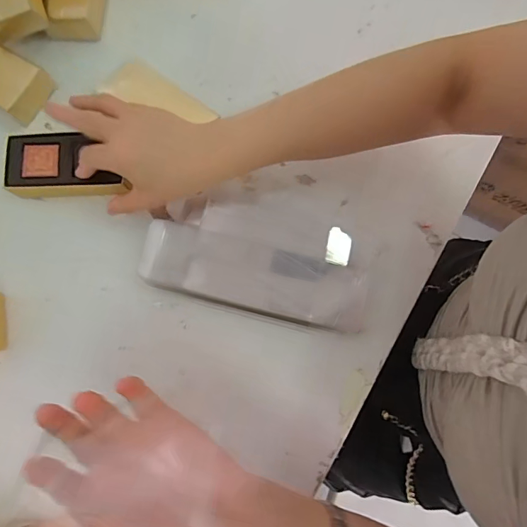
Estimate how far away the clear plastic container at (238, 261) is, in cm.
39.0
